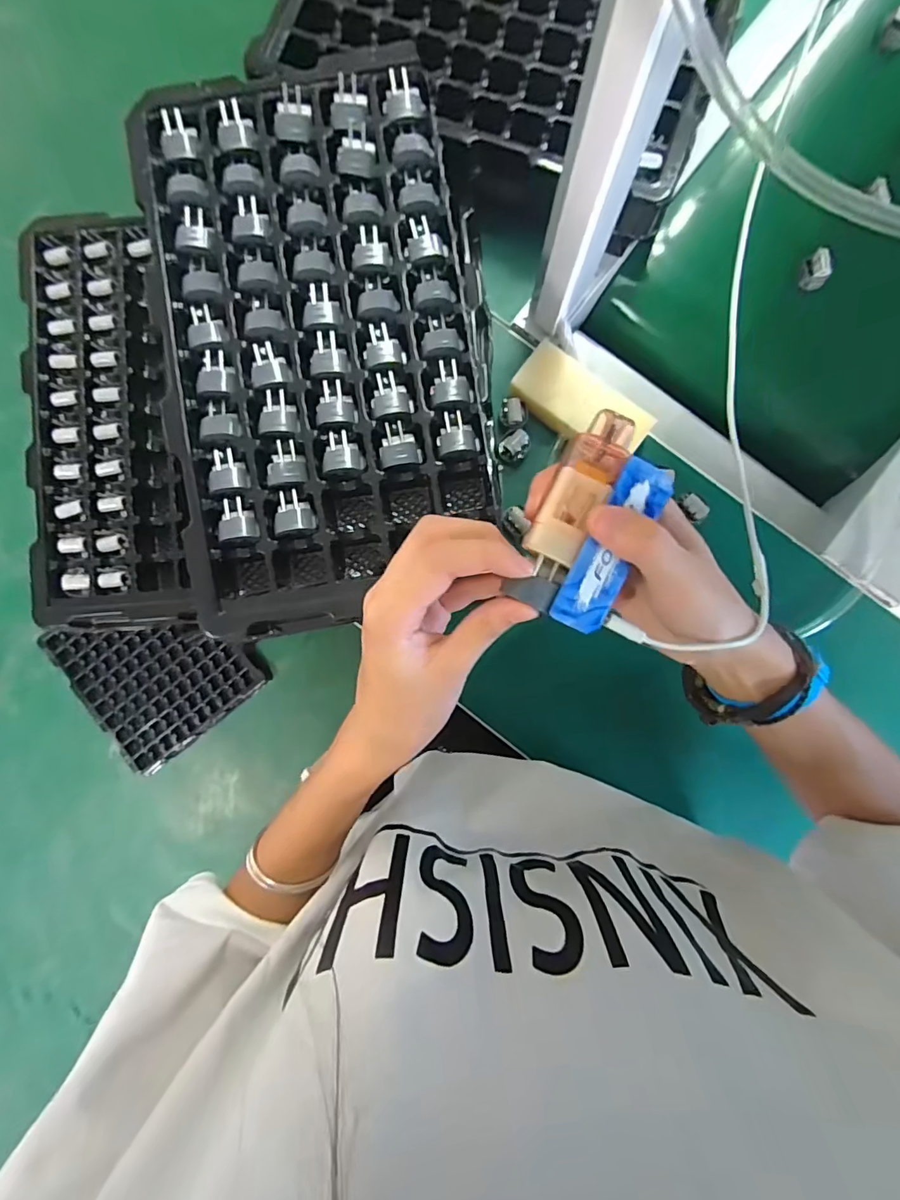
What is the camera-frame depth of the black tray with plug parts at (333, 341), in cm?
32.3
